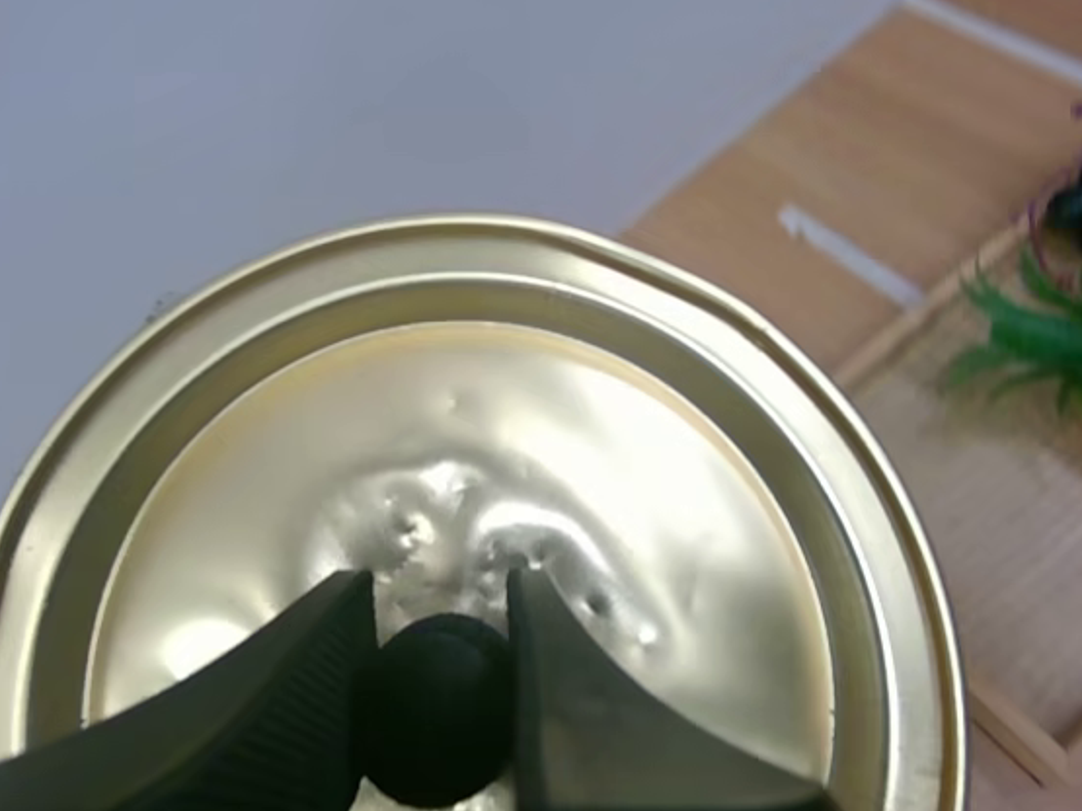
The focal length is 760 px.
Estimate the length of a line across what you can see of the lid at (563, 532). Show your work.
Physical size ≈ 16.6 cm
Endpoints: (24, 472), (937, 575)
Apparent size = √((937 − 24)² + (575 − 472)²) = 919 px
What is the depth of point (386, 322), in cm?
15.6
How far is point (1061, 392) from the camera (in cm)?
32.0
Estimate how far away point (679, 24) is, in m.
0.354
